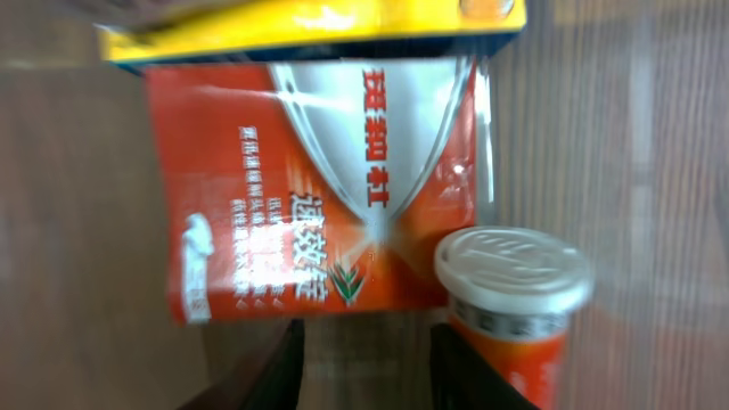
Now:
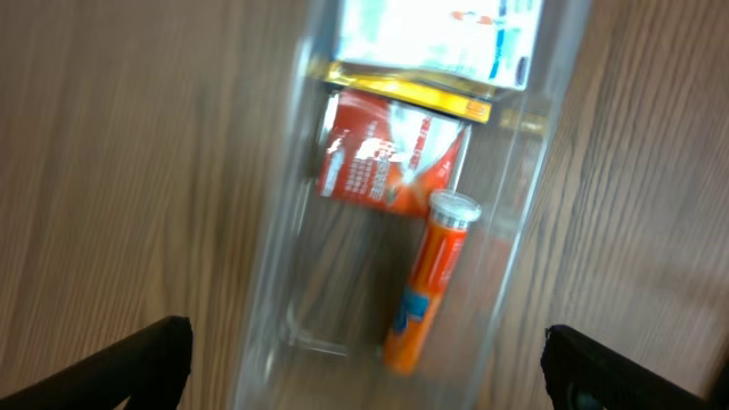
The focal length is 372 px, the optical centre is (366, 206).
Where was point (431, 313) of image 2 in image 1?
out of view
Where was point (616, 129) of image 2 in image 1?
out of view
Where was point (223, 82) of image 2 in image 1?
out of view
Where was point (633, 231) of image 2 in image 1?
out of view
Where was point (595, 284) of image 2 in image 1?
out of view
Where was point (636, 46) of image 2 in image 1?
out of view
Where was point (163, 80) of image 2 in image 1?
out of view
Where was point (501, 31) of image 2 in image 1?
out of view
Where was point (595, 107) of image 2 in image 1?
out of view
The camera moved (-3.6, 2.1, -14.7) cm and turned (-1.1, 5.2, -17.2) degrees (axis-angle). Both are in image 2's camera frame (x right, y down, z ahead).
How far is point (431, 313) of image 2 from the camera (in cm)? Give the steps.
Match in image 1: out of view, so can't triangulate
Estimated depth ≈ 25.7 cm
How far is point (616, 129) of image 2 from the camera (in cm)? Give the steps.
Match in image 1: out of view, so can't triangulate
Estimated depth ≈ 28.5 cm
